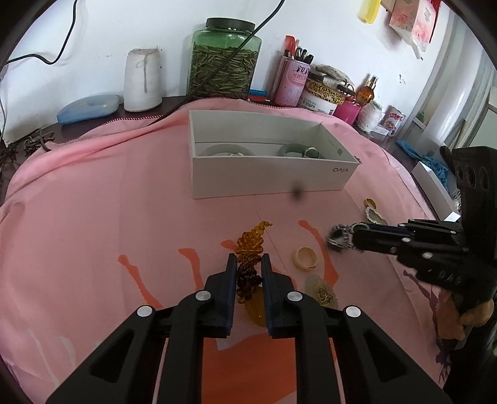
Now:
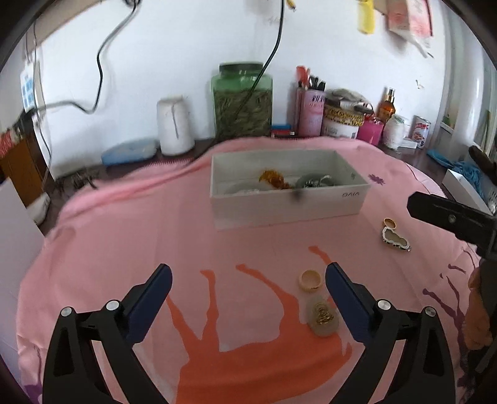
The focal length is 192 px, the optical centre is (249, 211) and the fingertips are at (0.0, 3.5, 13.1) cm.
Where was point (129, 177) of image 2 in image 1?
[87, 135]
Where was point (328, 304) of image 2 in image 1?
[325, 284]
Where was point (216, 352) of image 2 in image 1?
[215, 350]
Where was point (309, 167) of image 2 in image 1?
[292, 136]
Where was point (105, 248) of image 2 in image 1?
[57, 224]
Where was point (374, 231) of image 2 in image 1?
[358, 210]
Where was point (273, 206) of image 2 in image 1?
[260, 173]
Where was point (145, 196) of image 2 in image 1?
[105, 157]
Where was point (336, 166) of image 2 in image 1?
[321, 139]
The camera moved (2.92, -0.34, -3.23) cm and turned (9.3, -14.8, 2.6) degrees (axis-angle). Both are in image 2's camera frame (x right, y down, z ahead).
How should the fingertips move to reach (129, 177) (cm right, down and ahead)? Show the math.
Same point in image 1: (87, 135)
Lens distortion: too large to triangulate
Depth by eye ~ 27.8 cm
Right of the camera ~ -20.4 cm
Down from the camera ~ -5.9 cm
Offset = (right, down, depth) - fingertips = (-20.4, -5.9, 27.8) - (0.0, 3.5, 13.1) = (-20.4, -9.4, 14.7) cm
Is that point where the fingertips would close? no
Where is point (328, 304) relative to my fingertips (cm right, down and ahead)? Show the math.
Same point in image 1: (325, 284)
Lens distortion: noticeable, but triangulation still works here
Without the rotation = (325, 284) rotated by (-9.3, 14.8, -2.6) degrees = (406, 333)
Shift in x = 406 - 328 = 78 px
Pixels from centre = 406 - 249 = 157 px
Depth = (focal length * move right - pixels from centre * move ahead) / shift = (192 * 2.92 - 157 * (-3.23)) / 78 = (560.64 - (-507.11)) / 78 = 1067.75 / 78 = 13.7 cm
Right of the camera ~ 6.6 cm
Down from the camera ~ 7.7 cm
Offset = (right, down, depth) - fingertips = (6.6, 7.7, 13.7) - (0.0, 3.5, 13.1) = (6.6, 4.2, 0.6) cm
Is that point where the fingertips would close? no
